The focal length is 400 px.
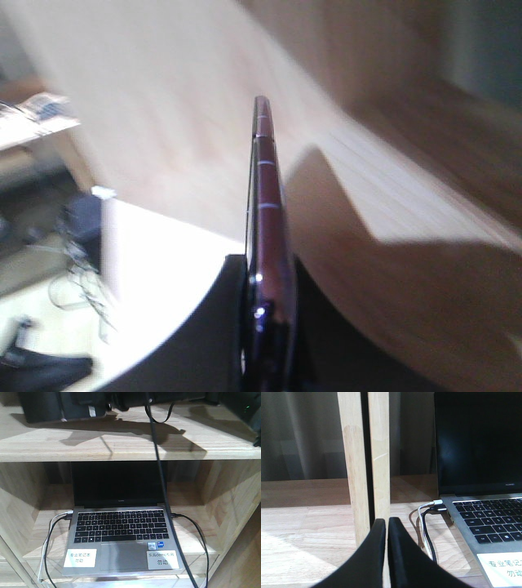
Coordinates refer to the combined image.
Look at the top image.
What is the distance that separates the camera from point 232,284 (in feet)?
0.312

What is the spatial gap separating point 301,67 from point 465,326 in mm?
211

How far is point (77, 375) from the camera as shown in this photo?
41.1cm

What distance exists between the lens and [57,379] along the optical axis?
1.328 ft

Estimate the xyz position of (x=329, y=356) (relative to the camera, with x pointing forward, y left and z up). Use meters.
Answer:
(0.068, -0.011, -0.029)

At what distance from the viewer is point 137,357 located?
20.4 centimetres

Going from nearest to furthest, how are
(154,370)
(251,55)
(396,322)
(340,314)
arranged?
1. (154,370)
2. (340,314)
3. (396,322)
4. (251,55)

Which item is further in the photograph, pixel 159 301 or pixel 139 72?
pixel 139 72

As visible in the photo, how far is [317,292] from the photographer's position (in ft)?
0.304

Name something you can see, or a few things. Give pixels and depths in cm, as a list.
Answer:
- phone (265, 180): 10.4 cm

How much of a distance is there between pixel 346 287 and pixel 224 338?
15.2 cm

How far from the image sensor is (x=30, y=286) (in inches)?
79.81

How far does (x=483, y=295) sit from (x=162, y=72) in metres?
0.232

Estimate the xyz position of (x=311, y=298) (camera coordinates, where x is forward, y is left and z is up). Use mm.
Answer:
(90, -11, -26)

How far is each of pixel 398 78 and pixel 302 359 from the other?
1.083 ft

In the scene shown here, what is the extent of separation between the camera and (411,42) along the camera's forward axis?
13.36 inches

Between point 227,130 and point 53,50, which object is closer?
point 53,50

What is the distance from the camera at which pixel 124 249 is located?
0.272 m
